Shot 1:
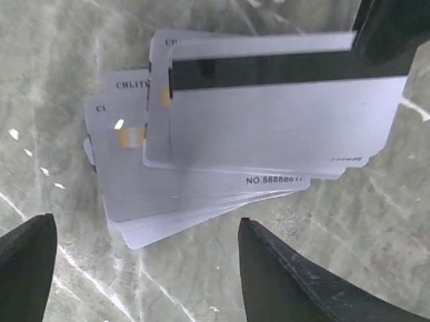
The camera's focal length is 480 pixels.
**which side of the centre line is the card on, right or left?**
right

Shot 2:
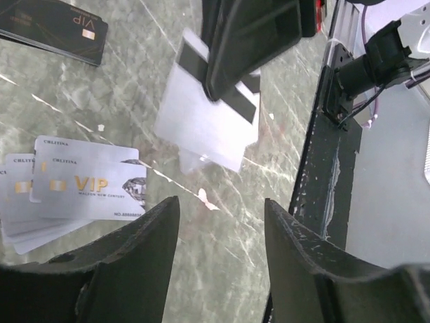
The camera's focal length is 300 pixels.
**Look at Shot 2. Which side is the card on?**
left

